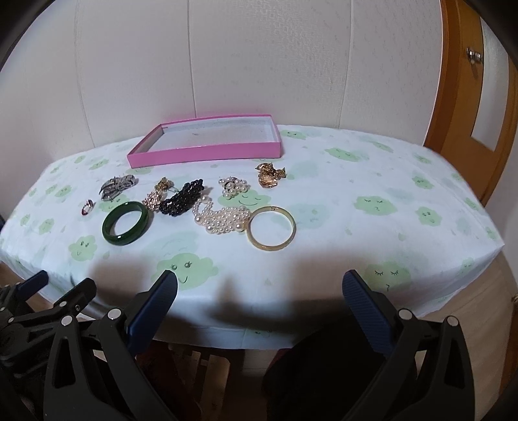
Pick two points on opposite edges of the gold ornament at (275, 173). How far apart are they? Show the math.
Physical size ≈ 4.2 cm
Edges: (258, 177), (285, 171)
Size in pixels = √((285 − 258)² + (177 − 171)²) = 28 px
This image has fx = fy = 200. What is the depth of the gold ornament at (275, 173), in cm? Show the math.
Depth = focal length × physical size / size in pixels = 200 × 4.2 / 28 = 30.0 cm
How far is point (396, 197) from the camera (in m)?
0.265
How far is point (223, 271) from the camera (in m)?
0.181
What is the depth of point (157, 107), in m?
0.426
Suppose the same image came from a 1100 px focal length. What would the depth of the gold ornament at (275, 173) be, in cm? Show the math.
Depth = focal length × physical size / size in pixels = 1100 × 4.2 / 28 = 165.0 cm
